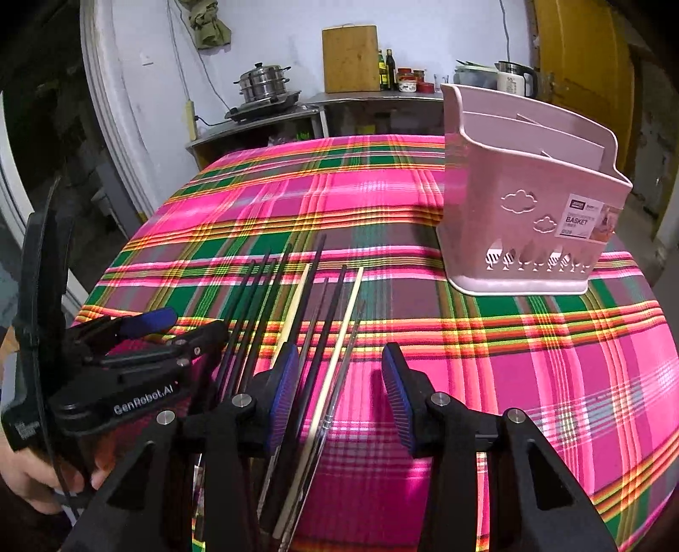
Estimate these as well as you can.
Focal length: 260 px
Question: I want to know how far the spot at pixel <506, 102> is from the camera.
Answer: 14.4 centimeters

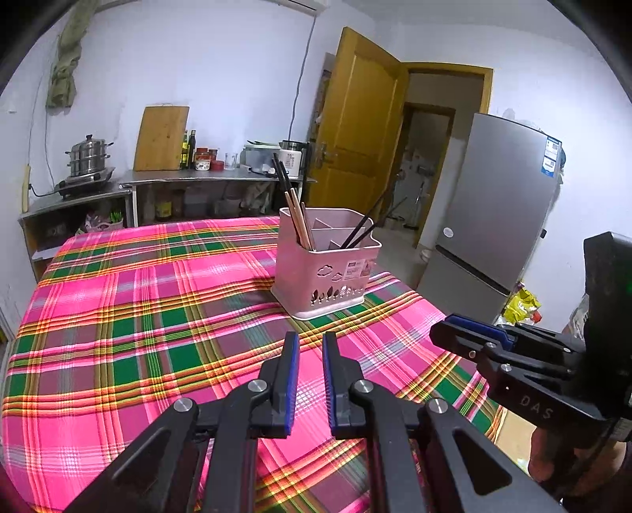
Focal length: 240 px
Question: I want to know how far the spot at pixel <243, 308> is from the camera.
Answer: 34.7 centimeters

